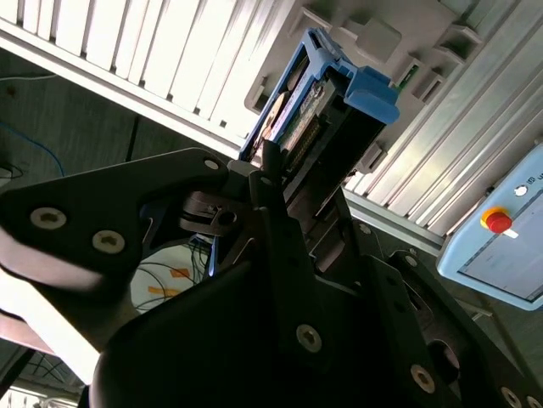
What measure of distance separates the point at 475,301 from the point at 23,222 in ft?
6.158

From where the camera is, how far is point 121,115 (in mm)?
1327

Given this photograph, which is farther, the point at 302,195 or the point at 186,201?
the point at 302,195

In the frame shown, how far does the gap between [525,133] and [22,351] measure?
1.180 m

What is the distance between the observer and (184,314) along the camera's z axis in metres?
0.068

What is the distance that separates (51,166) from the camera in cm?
147.7

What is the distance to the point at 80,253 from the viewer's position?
66 millimetres

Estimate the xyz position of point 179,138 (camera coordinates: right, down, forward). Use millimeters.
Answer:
(-368, -258, 1358)

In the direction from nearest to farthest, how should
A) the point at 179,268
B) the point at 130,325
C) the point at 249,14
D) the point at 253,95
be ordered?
1. the point at 130,325
2. the point at 249,14
3. the point at 253,95
4. the point at 179,268

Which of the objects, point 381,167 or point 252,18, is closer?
point 252,18

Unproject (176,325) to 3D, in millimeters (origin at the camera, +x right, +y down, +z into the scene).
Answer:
(-18, 24, 65)

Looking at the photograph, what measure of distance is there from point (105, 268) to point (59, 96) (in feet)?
5.027

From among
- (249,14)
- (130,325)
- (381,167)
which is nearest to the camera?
(130,325)

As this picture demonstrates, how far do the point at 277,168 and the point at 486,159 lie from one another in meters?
0.456

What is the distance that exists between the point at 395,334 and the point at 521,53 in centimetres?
46.9

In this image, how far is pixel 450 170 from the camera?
0.483 meters

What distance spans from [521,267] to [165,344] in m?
0.638

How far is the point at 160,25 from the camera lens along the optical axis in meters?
0.407

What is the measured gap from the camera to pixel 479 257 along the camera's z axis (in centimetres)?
51.6

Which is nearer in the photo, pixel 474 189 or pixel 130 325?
pixel 130 325

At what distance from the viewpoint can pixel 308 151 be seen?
0.130m

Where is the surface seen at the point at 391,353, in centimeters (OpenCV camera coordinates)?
(2.7, 3.3, 7.4)

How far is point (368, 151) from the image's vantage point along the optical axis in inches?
18.04
